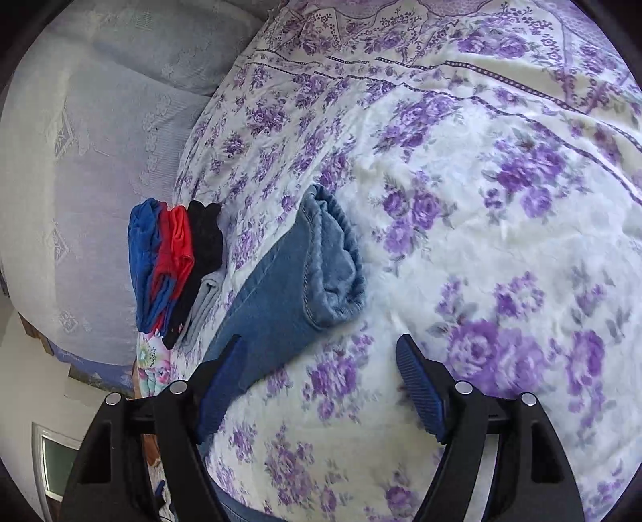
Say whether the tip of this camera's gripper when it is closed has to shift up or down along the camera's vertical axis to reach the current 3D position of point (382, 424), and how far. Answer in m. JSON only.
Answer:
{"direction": "down", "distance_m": 0.039}

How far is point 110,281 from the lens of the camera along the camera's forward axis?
0.729 m

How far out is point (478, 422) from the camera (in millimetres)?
53

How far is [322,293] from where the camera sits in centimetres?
13.4

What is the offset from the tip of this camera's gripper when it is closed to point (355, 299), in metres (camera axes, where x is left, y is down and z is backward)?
(-0.018, -0.022, -0.013)

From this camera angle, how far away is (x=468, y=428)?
5.2cm

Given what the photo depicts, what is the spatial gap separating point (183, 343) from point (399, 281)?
1.656 ft

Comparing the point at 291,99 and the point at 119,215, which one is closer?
the point at 291,99

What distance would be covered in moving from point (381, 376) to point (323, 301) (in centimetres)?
5.0

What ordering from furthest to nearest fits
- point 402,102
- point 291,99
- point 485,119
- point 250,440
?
point 291,99, point 250,440, point 402,102, point 485,119

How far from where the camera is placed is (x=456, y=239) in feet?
0.341

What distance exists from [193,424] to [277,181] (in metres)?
0.307

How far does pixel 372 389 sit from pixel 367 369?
0.45 inches

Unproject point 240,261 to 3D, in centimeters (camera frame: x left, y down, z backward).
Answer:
(11.4, -1.7, -32.9)

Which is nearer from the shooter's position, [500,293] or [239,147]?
[500,293]

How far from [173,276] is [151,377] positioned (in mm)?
491

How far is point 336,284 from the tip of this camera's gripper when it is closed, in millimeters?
32

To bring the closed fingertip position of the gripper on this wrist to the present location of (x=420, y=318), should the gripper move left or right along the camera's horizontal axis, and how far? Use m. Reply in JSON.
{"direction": "right", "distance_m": 0.045}

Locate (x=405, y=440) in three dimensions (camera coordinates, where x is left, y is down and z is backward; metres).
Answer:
(-0.038, 0.078, -0.092)

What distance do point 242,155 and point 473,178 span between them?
468mm

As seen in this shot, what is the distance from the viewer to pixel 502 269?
0.083 meters

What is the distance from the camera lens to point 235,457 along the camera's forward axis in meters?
0.208

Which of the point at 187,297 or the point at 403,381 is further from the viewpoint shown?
the point at 187,297

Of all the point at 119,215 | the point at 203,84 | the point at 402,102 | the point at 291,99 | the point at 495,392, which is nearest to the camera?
the point at 495,392

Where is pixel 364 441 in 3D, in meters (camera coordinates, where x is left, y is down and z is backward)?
(-0.022, 0.088, -0.108)

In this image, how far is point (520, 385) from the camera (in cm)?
6.3

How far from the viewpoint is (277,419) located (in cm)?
17.6
